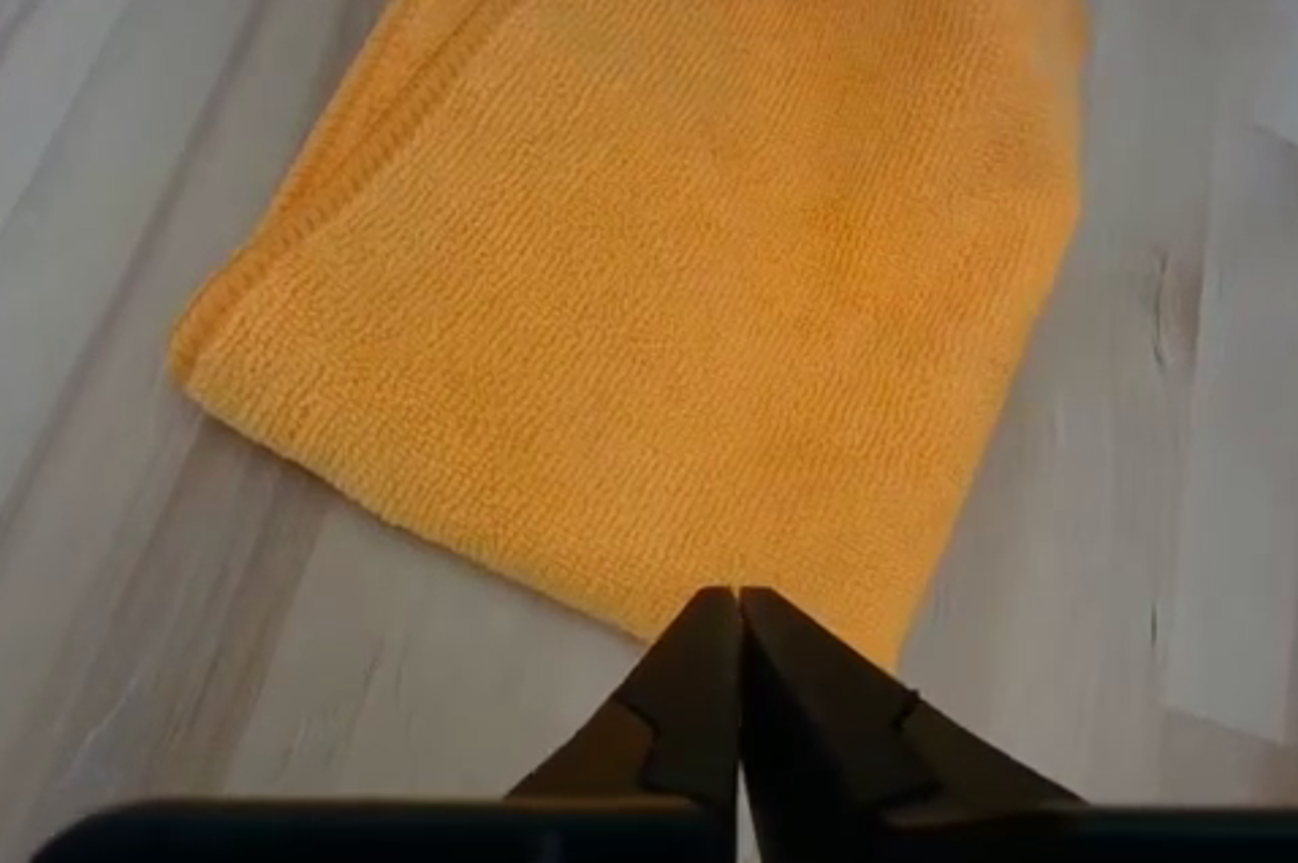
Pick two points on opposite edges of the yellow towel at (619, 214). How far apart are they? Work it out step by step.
Actual size ≈ 16.4 cm
Endpoints: (338, 97), (1008, 376)
Size in pixels = √((1008 - 338)² + (376 - 97)²) = 726 px
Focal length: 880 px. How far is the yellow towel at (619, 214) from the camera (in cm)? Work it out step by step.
Depth = focal length × actual size / size in pixels = 880 × 16.4 / 726 = 19.9 cm
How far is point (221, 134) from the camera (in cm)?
17.4
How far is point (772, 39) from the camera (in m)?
0.216
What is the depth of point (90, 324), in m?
0.160
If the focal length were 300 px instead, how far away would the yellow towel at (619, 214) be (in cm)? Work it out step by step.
Depth = focal length × actual size / size in pixels = 300 × 16.4 / 726 = 6.8 cm
